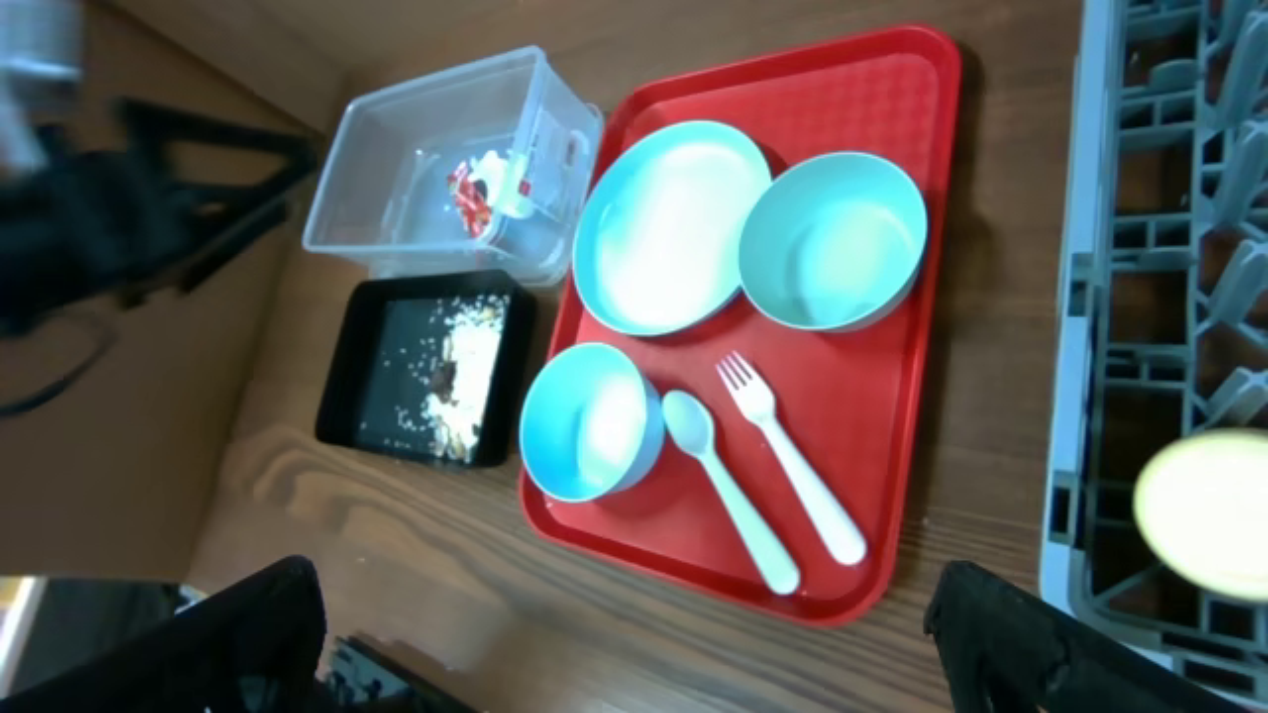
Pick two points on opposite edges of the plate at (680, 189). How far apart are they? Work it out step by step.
True size ~ 18.2 cm
Edges: (635, 334), (699, 122)
Size in pixels = sqrt((699 - 635)**2 + (334 - 122)**2) = 221 px
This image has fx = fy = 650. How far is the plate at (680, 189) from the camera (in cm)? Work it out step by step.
Depth = focal length * true size / size in pixels = 650 * 18.2 / 221 = 53.5 cm
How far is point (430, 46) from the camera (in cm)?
86.2
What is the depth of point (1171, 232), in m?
0.333
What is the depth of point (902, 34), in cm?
44.6
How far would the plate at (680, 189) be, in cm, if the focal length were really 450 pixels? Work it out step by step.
Depth = focal length * true size / size in pixels = 450 * 18.2 / 221 = 37.1 cm
